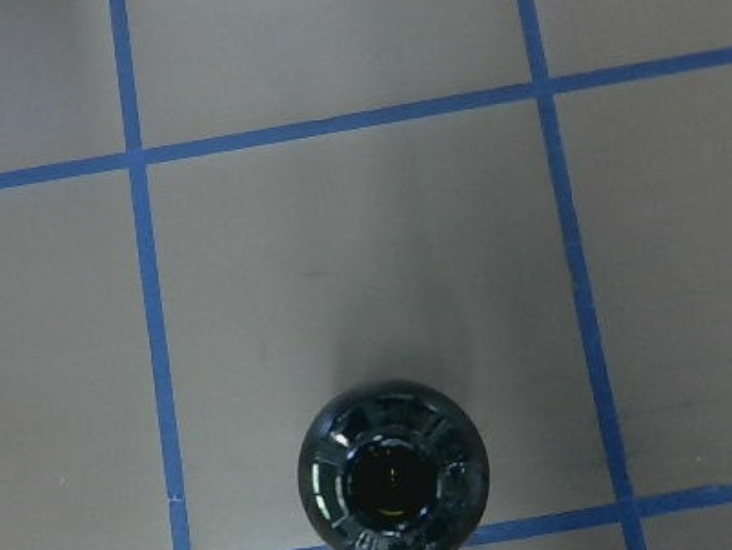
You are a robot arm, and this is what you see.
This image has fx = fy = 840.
**Distance between pixel (665, 192) and pixel (263, 215) please
(in inches) No need to be exact. Format: JSON**
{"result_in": 9}

**Looking at this photo, what's the depth of pixel (519, 119)? (in inches) No need to be exact. Format: JSON**
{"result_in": 20}

**how about pixel (665, 192), is it farther than 10 in from the camera
Format: JSON**
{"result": true}

**Compute the depth of pixel (243, 405) in camera coordinates. (in inches) No need to be exact. Format: JSON**
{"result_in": 18}

**Please tell me the depth of pixel (279, 337) as seen from the camera. (in inches) No need to be exact. Format: JSON**
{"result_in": 19}

